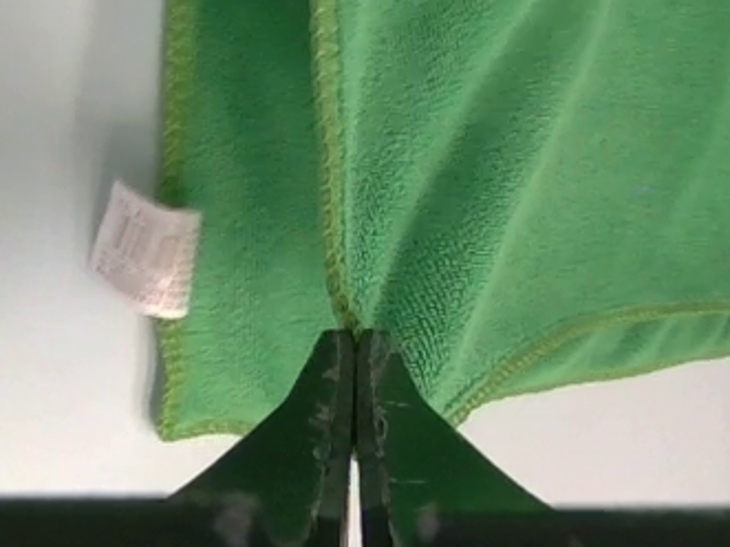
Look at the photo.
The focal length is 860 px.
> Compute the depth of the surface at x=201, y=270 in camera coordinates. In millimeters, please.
202 mm
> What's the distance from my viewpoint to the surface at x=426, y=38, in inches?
8.2 in
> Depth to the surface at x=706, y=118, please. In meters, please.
0.275 m
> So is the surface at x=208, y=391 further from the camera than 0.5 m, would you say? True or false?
False
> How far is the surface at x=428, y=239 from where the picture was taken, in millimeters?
217 mm
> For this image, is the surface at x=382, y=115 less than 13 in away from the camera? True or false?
True
